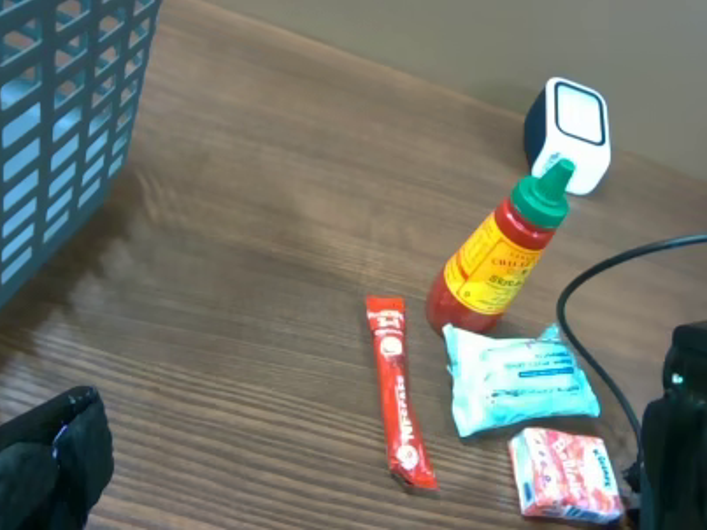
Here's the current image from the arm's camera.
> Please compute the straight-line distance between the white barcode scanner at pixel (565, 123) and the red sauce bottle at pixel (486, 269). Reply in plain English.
Straight-line distance, the white barcode scanner at pixel (565, 123) to the red sauce bottle at pixel (486, 269): 0.327 metres.
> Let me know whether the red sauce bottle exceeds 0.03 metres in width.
yes
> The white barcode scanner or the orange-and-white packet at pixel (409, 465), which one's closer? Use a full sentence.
Of the two, the orange-and-white packet at pixel (409, 465) and the white barcode scanner, the one nearest the camera is the orange-and-white packet.
